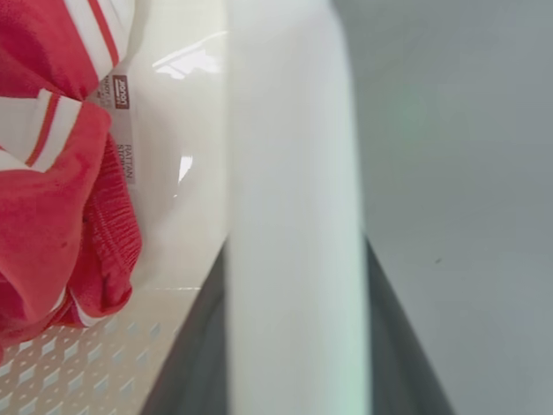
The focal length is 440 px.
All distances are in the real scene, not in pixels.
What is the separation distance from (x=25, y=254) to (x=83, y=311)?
6.2cm

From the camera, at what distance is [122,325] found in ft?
0.736

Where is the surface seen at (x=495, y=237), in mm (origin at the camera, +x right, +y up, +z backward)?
(95, -13, -189)

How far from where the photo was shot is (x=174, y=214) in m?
0.213

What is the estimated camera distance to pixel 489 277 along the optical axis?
0.197 meters

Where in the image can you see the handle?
(291, 122)

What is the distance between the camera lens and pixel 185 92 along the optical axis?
0.192m

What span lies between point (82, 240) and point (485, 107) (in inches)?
6.90

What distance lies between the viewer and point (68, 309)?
21.3 centimetres

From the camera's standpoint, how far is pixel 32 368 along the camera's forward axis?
0.673ft

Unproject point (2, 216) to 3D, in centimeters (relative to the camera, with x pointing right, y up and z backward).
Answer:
(-9.3, -0.3, -15.0)

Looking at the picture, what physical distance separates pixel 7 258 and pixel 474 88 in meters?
0.184

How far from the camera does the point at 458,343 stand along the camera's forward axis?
0.213 m

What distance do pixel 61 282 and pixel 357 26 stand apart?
0.515ft

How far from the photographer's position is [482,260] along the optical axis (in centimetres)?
19.5
